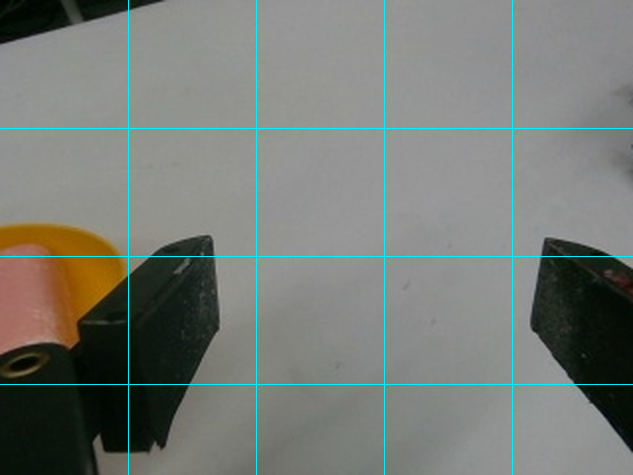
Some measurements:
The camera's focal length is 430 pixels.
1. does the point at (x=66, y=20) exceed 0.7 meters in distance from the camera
yes
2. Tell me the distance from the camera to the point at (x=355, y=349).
0.198 meters
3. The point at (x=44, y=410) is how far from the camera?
0.055 meters
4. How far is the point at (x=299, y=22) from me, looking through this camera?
0.354 meters
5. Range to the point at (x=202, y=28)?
0.344 meters
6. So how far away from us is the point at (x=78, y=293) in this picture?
0.168 meters
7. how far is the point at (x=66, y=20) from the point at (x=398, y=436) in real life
1.579 meters
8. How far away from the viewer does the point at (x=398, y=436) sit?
0.177 meters
